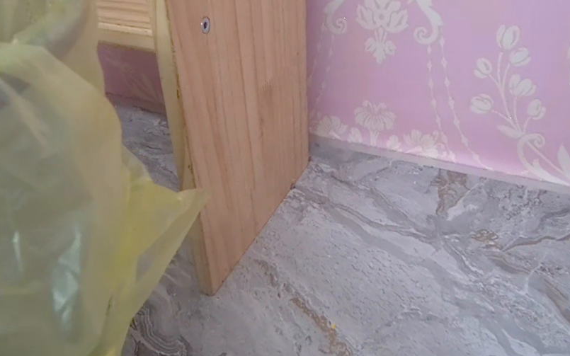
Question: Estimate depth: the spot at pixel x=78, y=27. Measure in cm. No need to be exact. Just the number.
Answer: 14

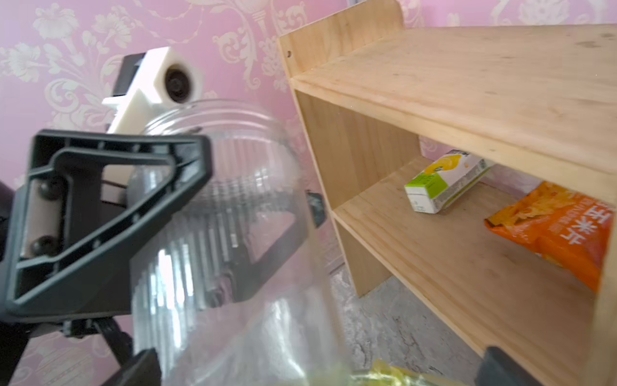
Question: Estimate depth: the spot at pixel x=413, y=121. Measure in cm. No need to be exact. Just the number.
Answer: 25

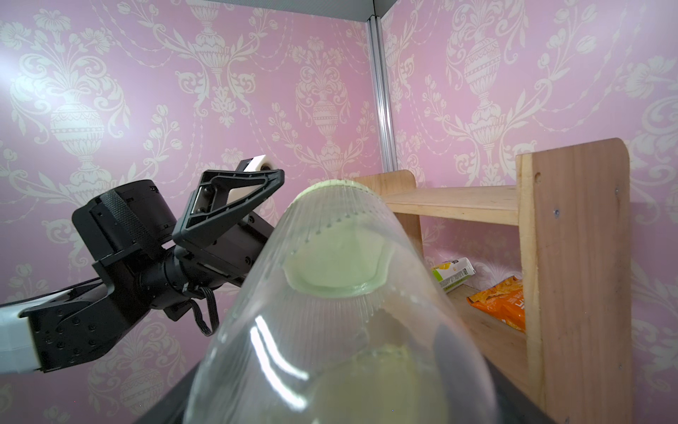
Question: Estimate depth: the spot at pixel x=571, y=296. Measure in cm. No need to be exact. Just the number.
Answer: 25

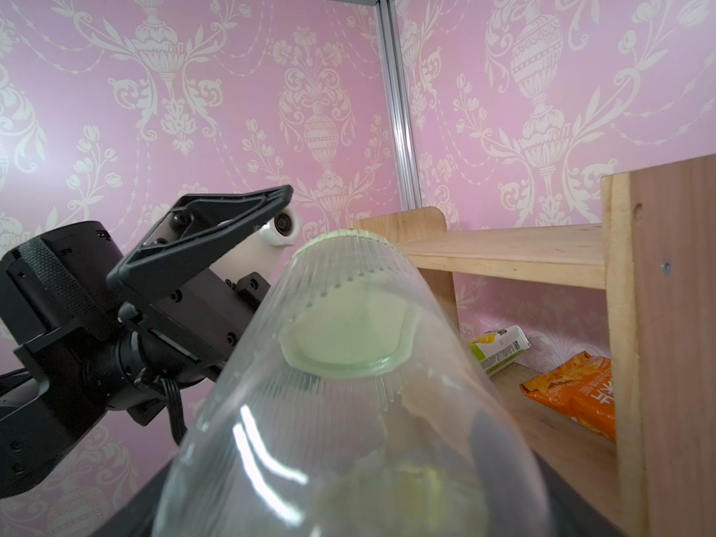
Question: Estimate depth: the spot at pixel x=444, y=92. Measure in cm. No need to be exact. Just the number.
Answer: 62

